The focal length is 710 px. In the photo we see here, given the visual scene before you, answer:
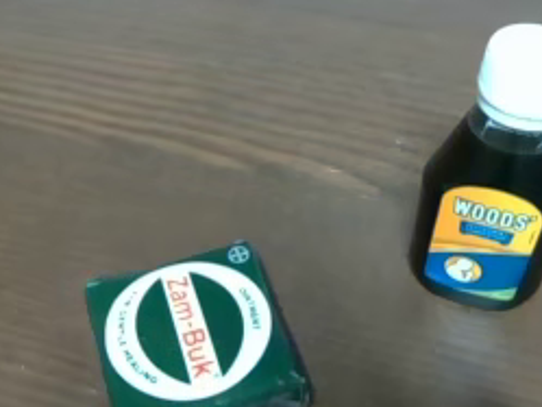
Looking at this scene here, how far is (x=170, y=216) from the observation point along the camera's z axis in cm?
31.7

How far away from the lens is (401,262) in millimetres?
297

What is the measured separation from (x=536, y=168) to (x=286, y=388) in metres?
0.109

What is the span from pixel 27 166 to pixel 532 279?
0.763ft

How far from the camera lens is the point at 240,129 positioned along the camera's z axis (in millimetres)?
358

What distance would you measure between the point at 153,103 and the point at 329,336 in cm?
16.7

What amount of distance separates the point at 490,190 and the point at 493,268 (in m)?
0.039

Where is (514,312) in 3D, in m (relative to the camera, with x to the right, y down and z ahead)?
(0.097, 0.043, 0.278)

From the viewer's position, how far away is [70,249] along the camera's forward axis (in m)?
0.304

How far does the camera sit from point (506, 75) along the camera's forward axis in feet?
0.692

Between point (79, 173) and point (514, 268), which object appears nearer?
point (514, 268)

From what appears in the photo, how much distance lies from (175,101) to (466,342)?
0.643ft

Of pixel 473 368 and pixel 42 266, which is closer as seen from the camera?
pixel 473 368

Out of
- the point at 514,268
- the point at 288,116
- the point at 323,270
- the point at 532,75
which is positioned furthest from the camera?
the point at 288,116

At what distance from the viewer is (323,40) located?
1.356 feet

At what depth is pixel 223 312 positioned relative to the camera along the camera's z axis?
250 millimetres

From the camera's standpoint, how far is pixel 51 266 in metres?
0.299

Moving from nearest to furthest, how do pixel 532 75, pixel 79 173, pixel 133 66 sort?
pixel 532 75, pixel 79 173, pixel 133 66

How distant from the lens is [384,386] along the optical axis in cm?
25.7

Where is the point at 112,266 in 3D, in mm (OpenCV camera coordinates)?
(-66, 26, 298)

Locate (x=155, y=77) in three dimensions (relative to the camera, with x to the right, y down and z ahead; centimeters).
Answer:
(-6.3, -7.0, 39.1)

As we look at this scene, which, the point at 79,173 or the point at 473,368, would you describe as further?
the point at 79,173

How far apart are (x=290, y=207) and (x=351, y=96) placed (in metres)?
0.088
